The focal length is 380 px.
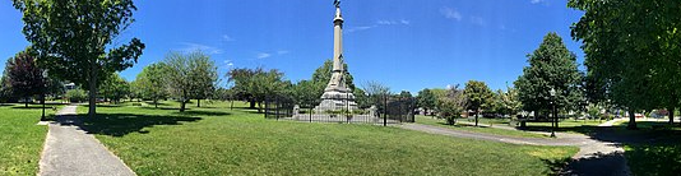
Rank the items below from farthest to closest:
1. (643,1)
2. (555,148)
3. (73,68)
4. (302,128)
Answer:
(73,68)
(302,128)
(555,148)
(643,1)

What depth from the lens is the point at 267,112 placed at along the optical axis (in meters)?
29.4

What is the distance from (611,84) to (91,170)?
116ft

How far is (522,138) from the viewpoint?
67.9ft

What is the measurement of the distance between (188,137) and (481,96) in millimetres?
35236

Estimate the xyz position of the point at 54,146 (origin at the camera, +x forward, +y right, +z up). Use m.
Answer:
(10.80, -7.95, -1.61)

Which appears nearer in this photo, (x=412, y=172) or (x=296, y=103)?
(x=412, y=172)

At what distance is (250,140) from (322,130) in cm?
573

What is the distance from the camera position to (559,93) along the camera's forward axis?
3124 cm

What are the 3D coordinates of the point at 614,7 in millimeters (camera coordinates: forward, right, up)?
(8687, 6494, 1920)

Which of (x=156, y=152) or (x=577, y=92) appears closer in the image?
(x=156, y=152)

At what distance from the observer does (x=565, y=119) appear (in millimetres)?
65794

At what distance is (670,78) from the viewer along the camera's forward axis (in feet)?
29.6

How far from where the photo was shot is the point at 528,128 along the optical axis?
32505 mm

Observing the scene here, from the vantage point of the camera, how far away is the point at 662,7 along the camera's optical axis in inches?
296

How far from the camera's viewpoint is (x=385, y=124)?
951 inches

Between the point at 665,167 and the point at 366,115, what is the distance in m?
19.3

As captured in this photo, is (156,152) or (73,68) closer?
(156,152)

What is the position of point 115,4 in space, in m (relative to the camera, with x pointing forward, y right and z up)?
(22.48, -13.11, 4.87)

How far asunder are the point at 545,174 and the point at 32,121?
69.7 feet

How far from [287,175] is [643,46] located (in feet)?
26.9

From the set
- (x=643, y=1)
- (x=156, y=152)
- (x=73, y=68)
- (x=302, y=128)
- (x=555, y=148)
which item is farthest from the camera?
(x=73, y=68)

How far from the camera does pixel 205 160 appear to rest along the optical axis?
31.8 feet
